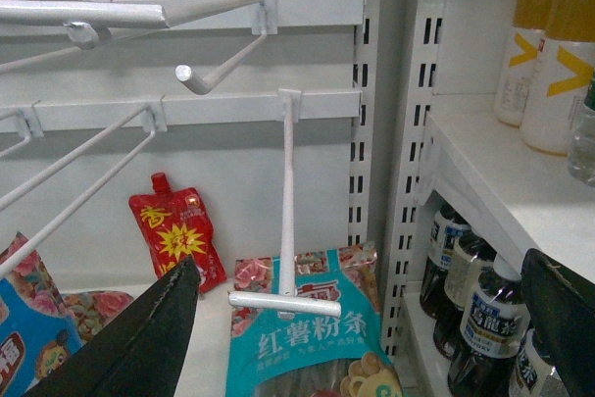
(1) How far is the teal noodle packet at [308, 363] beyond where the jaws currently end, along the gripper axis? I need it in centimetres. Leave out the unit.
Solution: 18.1
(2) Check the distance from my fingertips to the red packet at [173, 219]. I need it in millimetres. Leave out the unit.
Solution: 449
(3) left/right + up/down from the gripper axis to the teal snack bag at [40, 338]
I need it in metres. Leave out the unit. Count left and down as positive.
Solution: 0.238, 0.199
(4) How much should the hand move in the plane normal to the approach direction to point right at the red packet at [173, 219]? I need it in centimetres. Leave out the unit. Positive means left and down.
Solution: 19.7, 21.9
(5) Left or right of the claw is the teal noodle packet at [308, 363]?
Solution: left
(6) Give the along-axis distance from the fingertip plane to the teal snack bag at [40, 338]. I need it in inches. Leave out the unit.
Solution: 5.6
